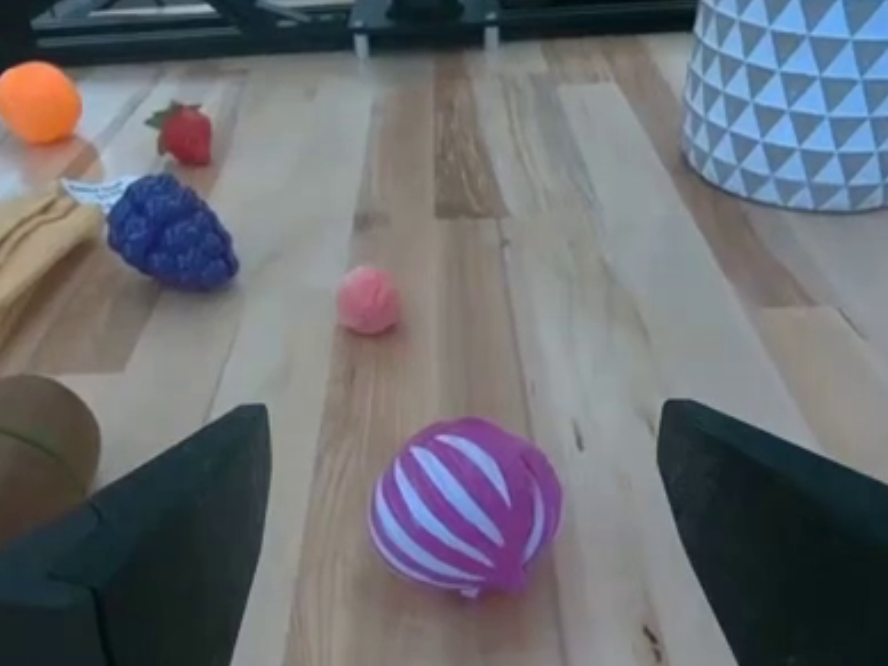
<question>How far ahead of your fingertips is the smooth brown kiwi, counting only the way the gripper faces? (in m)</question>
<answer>0.090 meters</answer>
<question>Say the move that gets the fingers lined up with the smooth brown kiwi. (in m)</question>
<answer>0.125 meters left, then 0.065 meters down</answer>
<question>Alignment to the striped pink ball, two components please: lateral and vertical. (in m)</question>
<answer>0.008 meters right, then 0.058 meters down</answer>
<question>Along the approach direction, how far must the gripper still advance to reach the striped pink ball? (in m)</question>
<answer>0.068 meters</answer>
